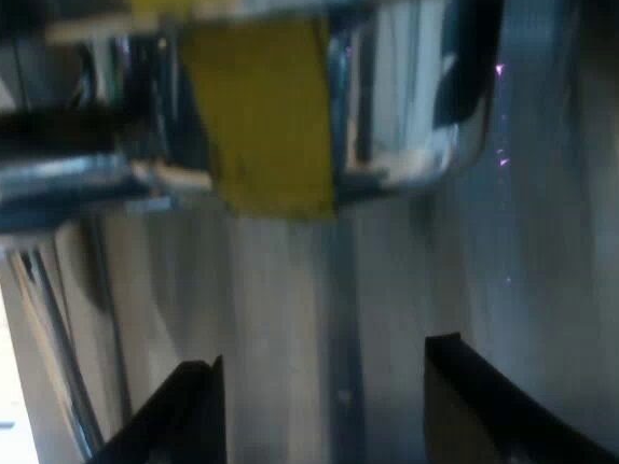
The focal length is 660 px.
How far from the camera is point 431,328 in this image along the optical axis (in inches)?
6.59

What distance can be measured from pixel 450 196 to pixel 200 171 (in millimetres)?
81

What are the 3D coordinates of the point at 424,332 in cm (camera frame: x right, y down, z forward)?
(2.9, 2.6, 16.8)

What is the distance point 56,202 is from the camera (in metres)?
0.098

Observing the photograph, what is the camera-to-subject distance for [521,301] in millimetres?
163

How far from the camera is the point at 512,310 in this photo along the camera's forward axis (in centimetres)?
16.4

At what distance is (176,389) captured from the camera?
0.342 feet

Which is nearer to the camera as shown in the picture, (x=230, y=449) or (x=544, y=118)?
(x=544, y=118)

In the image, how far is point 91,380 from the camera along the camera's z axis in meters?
0.182

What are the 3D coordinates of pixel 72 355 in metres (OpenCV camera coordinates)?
(-0.063, 0.033, 0.177)

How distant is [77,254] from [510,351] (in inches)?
4.46

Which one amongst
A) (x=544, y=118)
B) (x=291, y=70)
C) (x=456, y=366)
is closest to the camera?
(x=291, y=70)

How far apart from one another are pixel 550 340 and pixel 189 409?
10.4 centimetres

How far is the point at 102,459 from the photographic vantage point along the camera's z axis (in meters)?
0.084

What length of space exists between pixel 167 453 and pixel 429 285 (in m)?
0.092

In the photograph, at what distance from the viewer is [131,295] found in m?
0.172

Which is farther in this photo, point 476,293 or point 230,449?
point 230,449

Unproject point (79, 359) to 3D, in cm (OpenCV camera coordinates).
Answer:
(-6.2, 3.5, 17.9)

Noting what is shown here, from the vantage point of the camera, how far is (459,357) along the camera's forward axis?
0.107m

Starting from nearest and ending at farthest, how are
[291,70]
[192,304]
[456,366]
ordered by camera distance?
[291,70] → [456,366] → [192,304]

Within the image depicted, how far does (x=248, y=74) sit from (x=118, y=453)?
0.051 m
